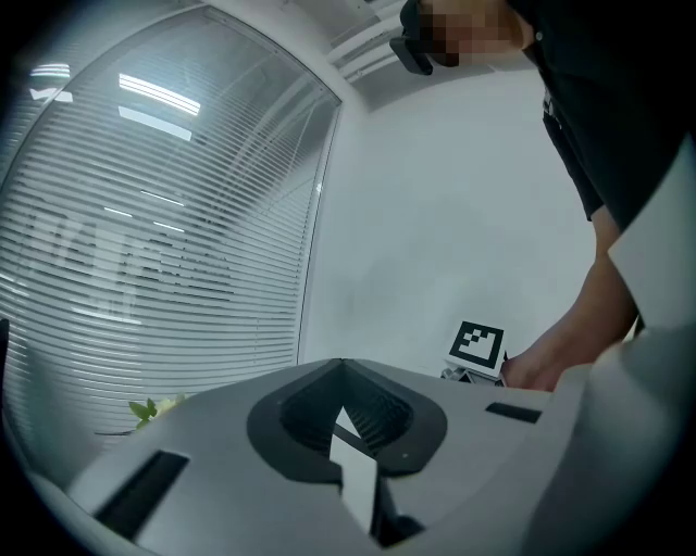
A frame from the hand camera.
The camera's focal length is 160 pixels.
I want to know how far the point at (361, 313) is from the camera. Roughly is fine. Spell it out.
fifty-nine centimetres

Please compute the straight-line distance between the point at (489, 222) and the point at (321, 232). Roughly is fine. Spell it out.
sixty-five centimetres

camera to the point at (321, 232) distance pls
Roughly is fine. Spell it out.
seventy-one centimetres

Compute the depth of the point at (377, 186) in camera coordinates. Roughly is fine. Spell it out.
sixty-five centimetres

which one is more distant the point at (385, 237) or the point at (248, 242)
the point at (385, 237)

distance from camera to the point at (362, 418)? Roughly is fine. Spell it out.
eight centimetres

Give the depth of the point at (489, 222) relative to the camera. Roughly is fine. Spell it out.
forty-one centimetres

